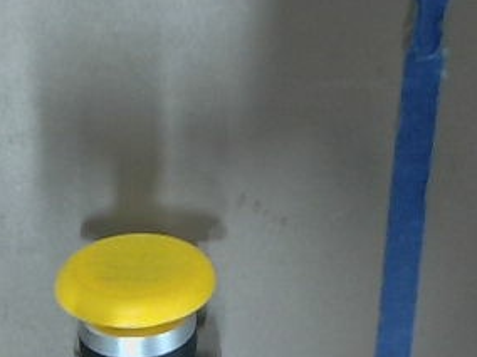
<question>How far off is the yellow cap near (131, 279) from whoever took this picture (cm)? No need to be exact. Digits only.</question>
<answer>19</answer>
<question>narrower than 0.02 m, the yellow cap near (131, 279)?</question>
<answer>No</answer>
